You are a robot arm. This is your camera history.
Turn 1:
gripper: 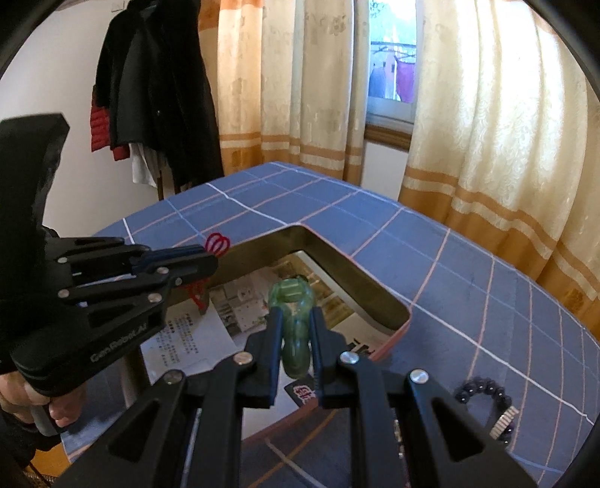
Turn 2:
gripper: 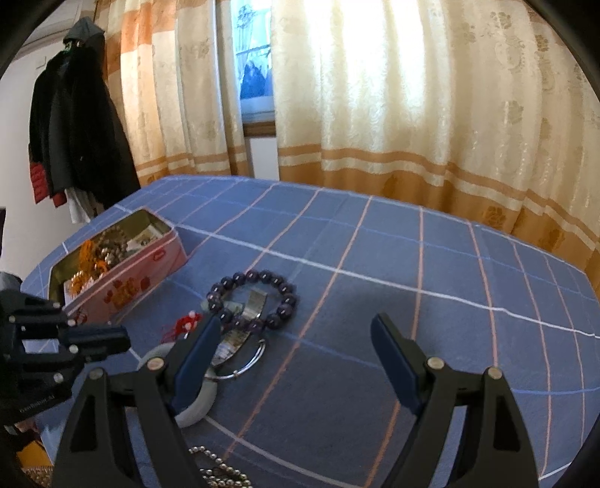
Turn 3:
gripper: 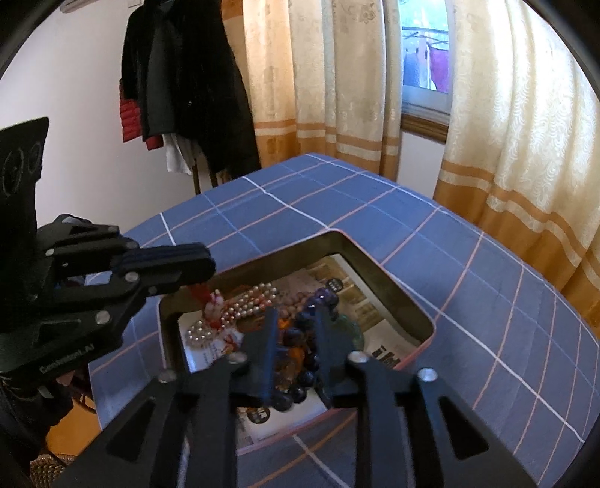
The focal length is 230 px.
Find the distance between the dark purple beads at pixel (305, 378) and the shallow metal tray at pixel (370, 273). 13.6 centimeters.
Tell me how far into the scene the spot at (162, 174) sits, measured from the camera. 109.2 centimeters.
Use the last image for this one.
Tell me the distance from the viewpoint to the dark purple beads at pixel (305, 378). 11.1 centimeters.
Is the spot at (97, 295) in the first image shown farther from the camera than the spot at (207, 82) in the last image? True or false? False.
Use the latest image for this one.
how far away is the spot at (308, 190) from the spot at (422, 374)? 36.6 centimeters.
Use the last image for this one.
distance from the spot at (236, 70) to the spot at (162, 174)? 69.9 centimeters.
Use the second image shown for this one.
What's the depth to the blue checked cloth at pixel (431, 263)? 23.6 centimeters.
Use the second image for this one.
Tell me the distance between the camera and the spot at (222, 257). 27.1 centimeters.
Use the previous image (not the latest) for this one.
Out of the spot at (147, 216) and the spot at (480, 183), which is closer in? The spot at (147, 216).
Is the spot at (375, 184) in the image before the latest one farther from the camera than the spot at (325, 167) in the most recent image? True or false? True.
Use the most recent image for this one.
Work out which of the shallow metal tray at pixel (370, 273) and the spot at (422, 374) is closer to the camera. The spot at (422, 374).
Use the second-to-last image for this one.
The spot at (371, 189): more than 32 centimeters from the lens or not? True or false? True.
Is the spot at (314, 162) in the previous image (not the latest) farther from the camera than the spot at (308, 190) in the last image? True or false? True.
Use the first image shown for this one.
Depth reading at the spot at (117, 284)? 9.0 centimeters.
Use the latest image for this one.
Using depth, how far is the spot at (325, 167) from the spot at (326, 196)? 13.0 centimeters.
